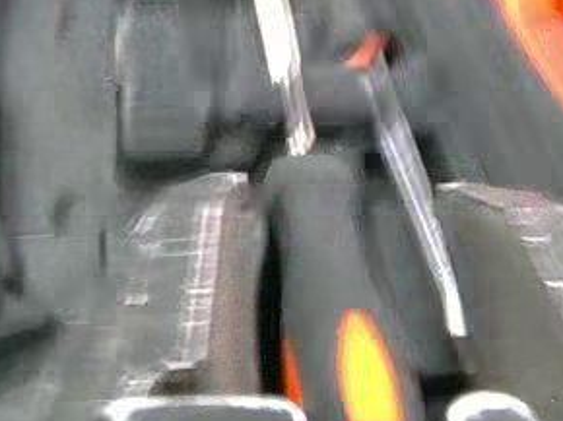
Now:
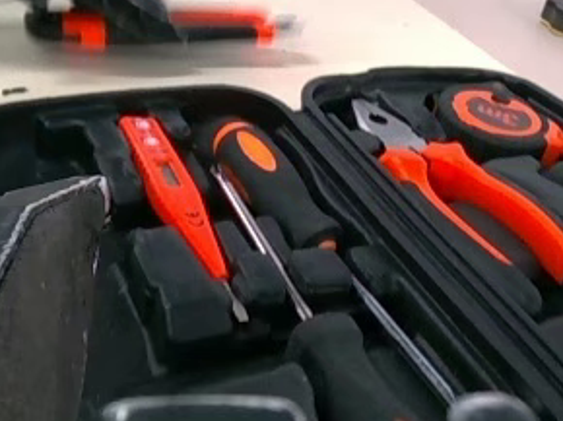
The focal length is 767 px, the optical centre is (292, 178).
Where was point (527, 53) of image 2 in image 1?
out of view
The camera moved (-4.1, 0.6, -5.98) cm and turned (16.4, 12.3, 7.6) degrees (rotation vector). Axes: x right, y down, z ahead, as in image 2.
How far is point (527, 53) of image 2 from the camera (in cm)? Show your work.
In image 1: out of view, so can't triangulate
Estimated depth ≈ 54.3 cm
